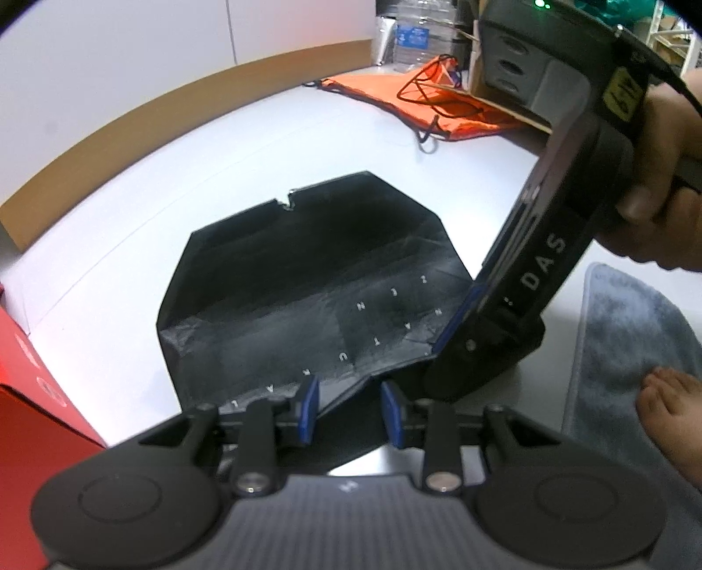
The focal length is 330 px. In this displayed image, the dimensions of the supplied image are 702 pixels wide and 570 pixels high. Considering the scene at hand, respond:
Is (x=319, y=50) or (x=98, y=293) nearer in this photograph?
(x=98, y=293)

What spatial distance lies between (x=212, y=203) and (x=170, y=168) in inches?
6.60

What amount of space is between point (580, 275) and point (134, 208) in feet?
1.73

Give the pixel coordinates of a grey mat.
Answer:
[632,350]

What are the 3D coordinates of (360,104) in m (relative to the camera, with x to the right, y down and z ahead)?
(0.020, -0.369, 0.498)

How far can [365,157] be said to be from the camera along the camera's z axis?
1.221 ft

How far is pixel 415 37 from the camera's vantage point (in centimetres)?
61.0

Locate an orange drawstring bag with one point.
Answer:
(420,101)

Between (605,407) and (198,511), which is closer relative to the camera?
(198,511)

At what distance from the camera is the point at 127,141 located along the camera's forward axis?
0.36m

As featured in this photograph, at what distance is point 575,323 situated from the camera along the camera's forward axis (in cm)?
21.9

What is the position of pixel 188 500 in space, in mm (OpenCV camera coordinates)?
(-32, 38, 51)

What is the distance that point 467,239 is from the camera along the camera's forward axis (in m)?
0.28

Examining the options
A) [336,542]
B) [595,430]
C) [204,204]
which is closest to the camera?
[336,542]

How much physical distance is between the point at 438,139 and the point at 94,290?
0.47 metres

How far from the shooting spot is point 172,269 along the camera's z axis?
0.28 meters

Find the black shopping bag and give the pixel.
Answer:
[306,280]

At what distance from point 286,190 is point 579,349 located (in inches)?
12.71

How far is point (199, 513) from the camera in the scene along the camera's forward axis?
0.159 ft

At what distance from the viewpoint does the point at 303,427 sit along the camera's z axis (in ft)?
0.32

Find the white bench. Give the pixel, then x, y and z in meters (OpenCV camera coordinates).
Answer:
(219, 145), at (-0.204, -0.258, 0.431)
